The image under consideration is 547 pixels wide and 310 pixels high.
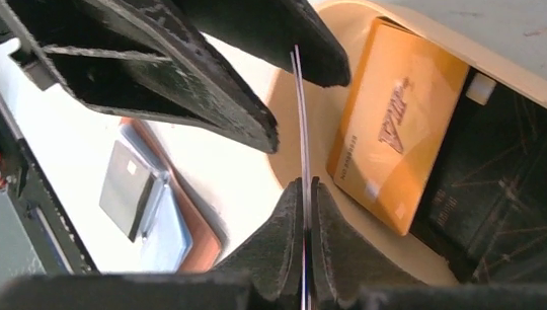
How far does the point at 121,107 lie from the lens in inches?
5.79

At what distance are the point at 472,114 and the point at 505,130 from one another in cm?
1.5

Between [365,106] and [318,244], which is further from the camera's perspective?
[365,106]

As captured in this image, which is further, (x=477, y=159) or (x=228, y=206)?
(x=228, y=206)

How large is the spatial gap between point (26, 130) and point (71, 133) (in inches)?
5.57

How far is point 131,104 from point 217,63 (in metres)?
0.048

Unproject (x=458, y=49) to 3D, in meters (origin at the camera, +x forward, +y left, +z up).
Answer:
(0.146, -0.065, 0.037)

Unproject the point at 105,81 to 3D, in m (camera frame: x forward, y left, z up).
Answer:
(0.152, 0.056, 0.025)

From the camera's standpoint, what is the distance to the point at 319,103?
0.772 feet

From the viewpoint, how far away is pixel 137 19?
10.8 centimetres

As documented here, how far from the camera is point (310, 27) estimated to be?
0.397 ft

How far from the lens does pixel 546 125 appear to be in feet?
0.500

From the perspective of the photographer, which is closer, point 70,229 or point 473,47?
point 473,47

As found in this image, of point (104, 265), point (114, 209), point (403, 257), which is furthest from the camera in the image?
point (104, 265)

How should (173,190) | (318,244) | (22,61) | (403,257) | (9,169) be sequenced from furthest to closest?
(9,169) → (173,190) → (403,257) → (22,61) → (318,244)

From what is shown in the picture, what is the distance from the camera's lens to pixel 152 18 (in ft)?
0.357

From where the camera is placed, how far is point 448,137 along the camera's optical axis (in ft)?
0.600

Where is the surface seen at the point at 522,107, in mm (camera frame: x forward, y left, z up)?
(159, -96, 18)

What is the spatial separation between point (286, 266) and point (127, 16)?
7.3 centimetres

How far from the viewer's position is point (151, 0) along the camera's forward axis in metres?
0.110

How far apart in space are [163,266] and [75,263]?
24.9cm

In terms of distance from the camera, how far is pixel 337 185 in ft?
0.756

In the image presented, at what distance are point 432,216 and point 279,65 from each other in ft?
0.346
